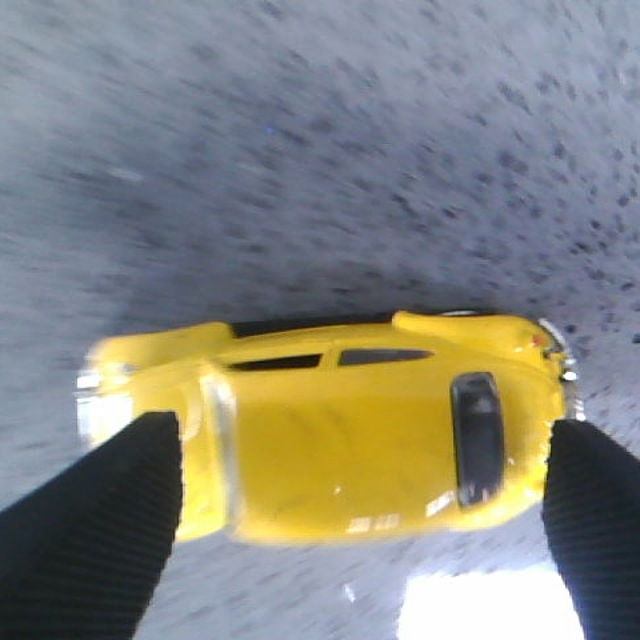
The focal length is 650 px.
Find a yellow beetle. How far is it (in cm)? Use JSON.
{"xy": [399, 426], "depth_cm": 12.7}
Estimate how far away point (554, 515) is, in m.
0.114
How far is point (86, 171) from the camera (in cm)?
16.6
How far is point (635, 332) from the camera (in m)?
0.157
